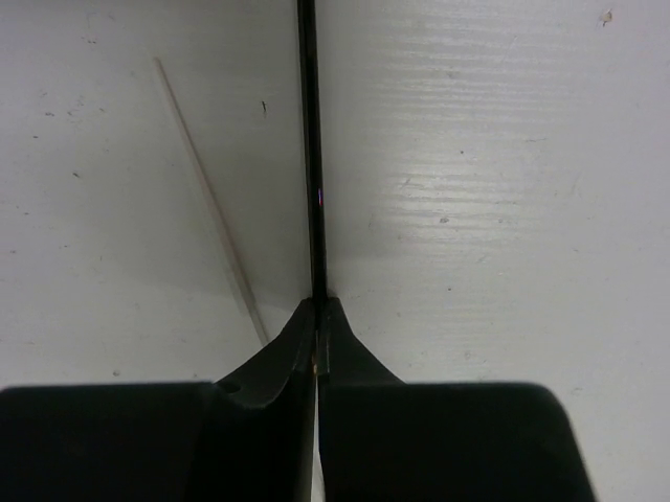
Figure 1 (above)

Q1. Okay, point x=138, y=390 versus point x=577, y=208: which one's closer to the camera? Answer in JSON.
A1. {"value": "point x=138, y=390"}

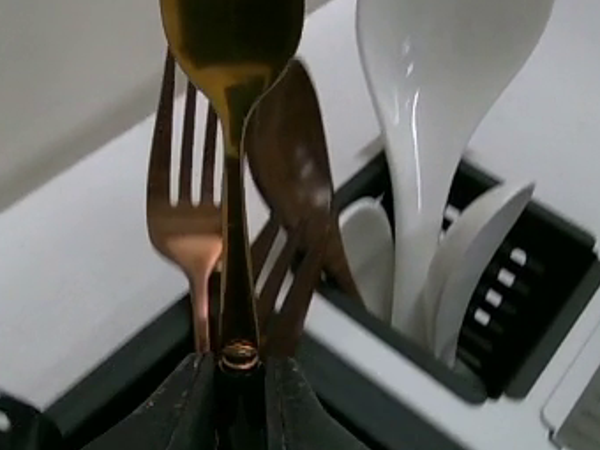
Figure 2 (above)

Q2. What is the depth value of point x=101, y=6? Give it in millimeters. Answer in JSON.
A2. {"value_mm": 378}

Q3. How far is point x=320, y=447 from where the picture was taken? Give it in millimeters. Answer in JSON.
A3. {"value_mm": 90}

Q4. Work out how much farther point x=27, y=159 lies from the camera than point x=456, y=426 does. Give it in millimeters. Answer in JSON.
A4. {"value_mm": 206}

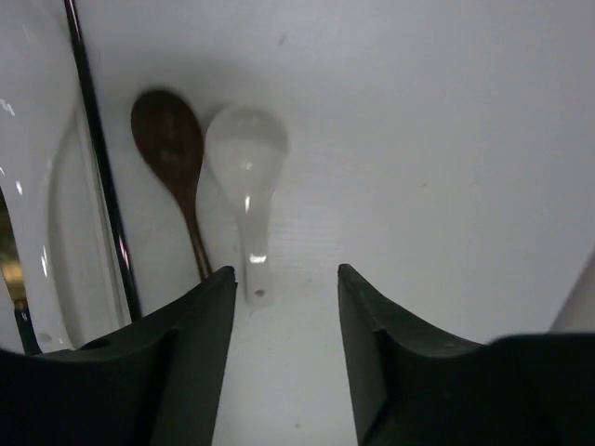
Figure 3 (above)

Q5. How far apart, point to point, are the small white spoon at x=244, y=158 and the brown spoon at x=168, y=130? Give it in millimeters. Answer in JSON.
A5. {"value_mm": 43}

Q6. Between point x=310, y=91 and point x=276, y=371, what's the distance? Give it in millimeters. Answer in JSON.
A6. {"value_mm": 204}

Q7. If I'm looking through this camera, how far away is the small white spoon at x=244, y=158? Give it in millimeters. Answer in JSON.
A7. {"value_mm": 200}

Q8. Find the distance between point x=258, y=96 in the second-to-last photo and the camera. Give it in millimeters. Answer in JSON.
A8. {"value_mm": 121}

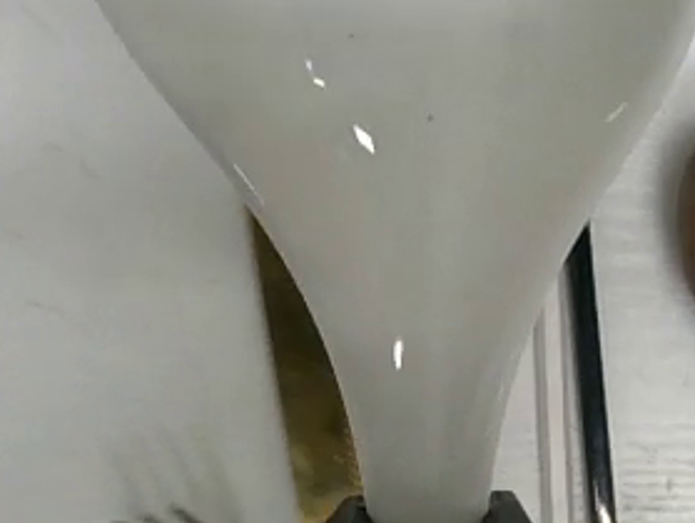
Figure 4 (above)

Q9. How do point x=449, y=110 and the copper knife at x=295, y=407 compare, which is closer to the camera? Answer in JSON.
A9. {"value": "point x=449, y=110"}

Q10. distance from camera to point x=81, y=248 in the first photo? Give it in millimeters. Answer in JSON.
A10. {"value_mm": 136}

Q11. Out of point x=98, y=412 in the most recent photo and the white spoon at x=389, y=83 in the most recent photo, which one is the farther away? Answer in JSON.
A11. {"value": "point x=98, y=412 in the most recent photo"}

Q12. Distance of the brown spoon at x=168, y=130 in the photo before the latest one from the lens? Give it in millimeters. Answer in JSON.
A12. {"value_mm": 172}

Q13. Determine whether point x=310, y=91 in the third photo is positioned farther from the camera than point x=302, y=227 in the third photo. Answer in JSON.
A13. {"value": false}

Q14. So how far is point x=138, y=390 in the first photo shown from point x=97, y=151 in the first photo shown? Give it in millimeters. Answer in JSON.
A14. {"value_mm": 106}

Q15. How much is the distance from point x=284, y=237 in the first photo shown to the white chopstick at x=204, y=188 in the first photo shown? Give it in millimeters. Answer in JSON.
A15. {"value_mm": 29}

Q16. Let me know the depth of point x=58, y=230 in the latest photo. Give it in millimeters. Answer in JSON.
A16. {"value_mm": 212}

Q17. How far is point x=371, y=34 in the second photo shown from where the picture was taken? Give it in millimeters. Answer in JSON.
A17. {"value_mm": 225}

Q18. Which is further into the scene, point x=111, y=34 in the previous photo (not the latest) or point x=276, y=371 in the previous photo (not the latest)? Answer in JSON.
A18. {"value": "point x=276, y=371 in the previous photo (not the latest)"}

